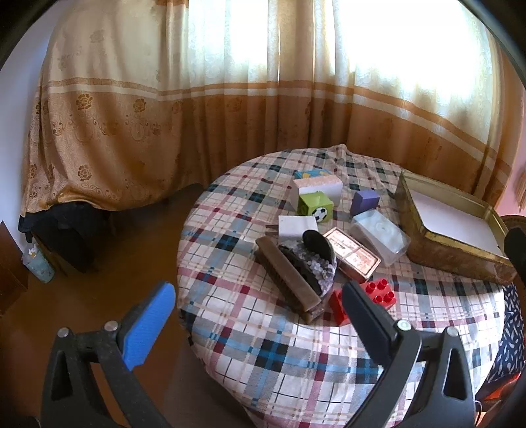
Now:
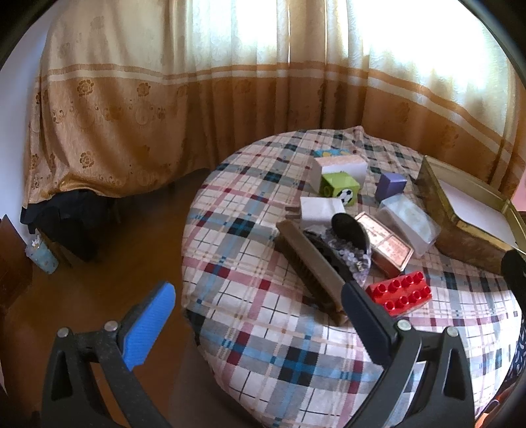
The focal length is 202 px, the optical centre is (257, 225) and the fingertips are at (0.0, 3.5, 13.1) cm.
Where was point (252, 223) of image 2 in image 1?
[236, 239]
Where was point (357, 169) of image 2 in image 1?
[332, 189]
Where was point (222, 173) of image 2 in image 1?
[212, 194]
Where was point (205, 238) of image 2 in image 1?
[197, 251]
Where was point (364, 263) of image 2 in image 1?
[328, 272]
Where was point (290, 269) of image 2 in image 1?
[267, 277]
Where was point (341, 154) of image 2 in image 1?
[319, 175]
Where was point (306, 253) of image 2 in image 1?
[280, 264]
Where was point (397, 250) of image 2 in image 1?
[364, 260]
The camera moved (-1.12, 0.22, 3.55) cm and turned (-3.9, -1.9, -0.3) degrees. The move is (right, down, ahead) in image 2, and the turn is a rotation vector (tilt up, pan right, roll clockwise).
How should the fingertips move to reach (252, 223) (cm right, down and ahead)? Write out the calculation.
Same point in image 1: (236, 239)
Lens distortion: small
Without the rotation = (236, 239) rotated by (3.9, 1.9, 0.3) degrees = (243, 225)
Parallax in x = 243 - 252 = -9 px, too small to triangulate
Depth by eye ≈ 20.2 cm
Right of the camera = (x - centre x) * depth / focal length = (252 - 257) * 20.2 / 202 = -0.5 cm
Down from the camera = (y - centre y) * depth / focal length = (223 - 225) * 20.2 / 202 = -0.2 cm
Offset = (right, down, depth) - fingertips = (-0.5, -0.2, 20.2) - (0.0, 3.5, 13.1) = (-0.5, -3.7, 7.1) cm
Between the fingers? no
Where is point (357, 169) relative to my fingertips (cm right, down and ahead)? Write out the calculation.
Same point in image 1: (332, 189)
Lens distortion: too large to triangulate
Depth by eye ≈ 23.7 cm
Right of the camera ≈ 13.3 cm
Down from the camera ≈ -7.4 cm
Offset = (right, down, depth) - fingertips = (13.3, -7.4, 23.7) - (0.0, 3.5, 13.1) = (13.3, -10.9, 10.6) cm
Between the fingers? no
